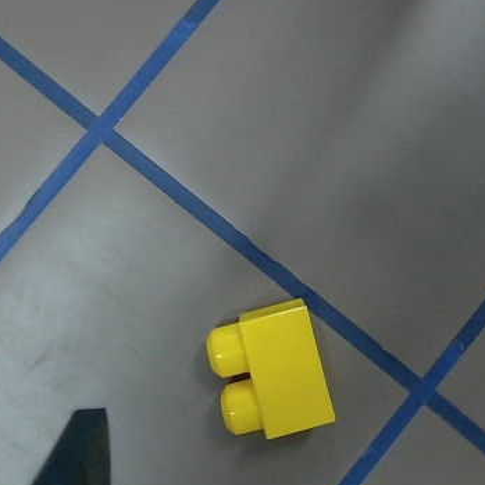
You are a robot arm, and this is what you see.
Q1. What is the remaining forward travel for the fingers to reach the yellow block at (282, 398) (centimeters)?
A1. 17.0 cm.

Q2. Determine whether the gripper is lined up with the yellow block at (282, 398) to a tolerance of 4 cm.
A2. No.

